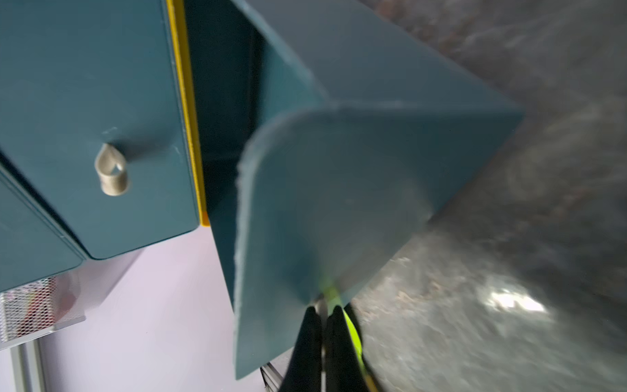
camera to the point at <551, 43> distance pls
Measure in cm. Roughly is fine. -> ~6 cm
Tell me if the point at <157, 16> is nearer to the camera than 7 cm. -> nope
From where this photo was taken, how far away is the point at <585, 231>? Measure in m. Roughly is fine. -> ~0.06 m
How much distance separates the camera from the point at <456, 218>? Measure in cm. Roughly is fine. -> ~9 cm
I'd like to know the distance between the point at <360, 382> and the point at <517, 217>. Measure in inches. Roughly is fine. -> ~3 in
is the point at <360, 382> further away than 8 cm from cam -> nope
